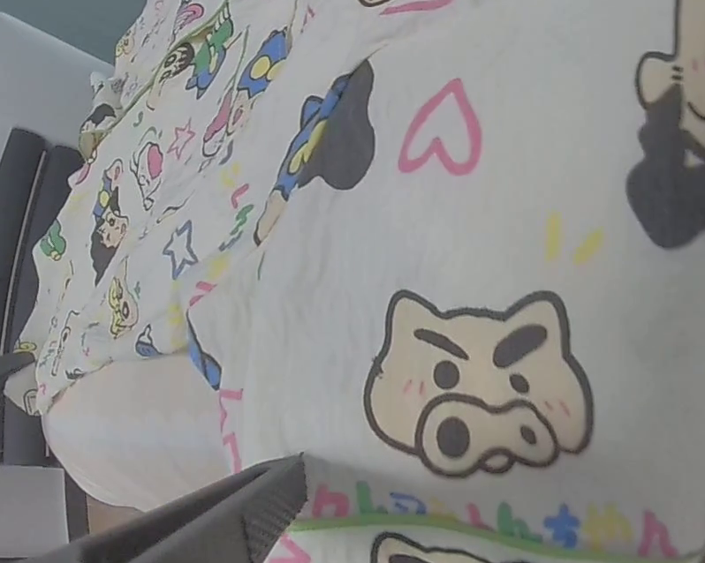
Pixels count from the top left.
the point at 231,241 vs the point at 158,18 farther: point at 158,18
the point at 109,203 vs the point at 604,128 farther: point at 109,203
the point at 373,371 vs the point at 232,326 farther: point at 232,326
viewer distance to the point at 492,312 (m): 0.09
